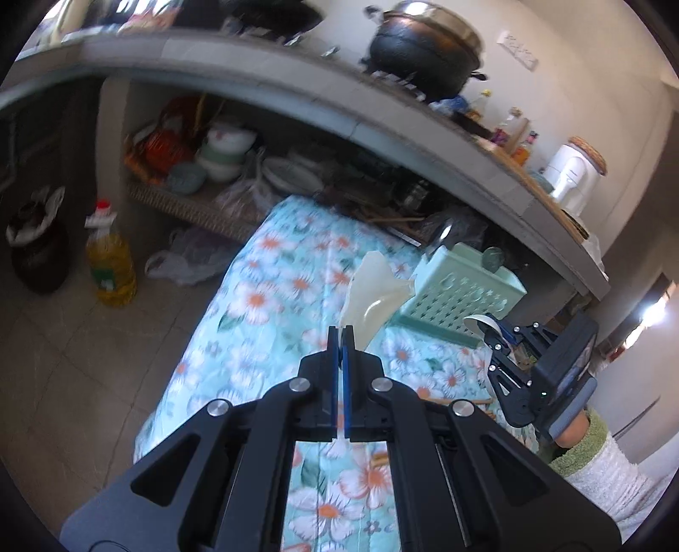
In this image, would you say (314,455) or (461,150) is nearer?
(314,455)

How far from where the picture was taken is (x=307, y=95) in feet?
1.16

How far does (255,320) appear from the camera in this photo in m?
0.28

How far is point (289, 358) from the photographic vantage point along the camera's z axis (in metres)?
0.26

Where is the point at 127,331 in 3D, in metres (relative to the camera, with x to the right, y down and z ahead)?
(-0.658, 0.189, 0.586)

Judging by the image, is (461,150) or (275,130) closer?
(461,150)

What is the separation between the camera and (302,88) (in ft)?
1.14

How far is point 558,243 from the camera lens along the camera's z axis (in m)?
0.48

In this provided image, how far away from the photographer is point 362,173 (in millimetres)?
844

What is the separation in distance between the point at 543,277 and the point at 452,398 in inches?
26.25

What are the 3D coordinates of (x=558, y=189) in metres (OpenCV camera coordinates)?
(0.815, -0.304, 0.690)

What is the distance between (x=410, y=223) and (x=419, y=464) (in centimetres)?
77.1

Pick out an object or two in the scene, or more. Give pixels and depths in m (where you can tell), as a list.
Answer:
- concrete counter [297, 89]: 0.348 m
- floral cloth [272, 306]: 0.306 m
- oil bottle [110, 259]
- spoon [478, 325]: 0.304 m
- black pot [420, 55]: 0.415 m
- basket [463, 293]: 0.360 m

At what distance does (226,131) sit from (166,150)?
7.50 inches

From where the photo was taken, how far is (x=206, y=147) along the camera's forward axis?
2.067 feet

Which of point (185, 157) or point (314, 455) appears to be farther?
point (185, 157)

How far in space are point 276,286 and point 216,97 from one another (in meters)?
0.88

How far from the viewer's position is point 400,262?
0.53 metres
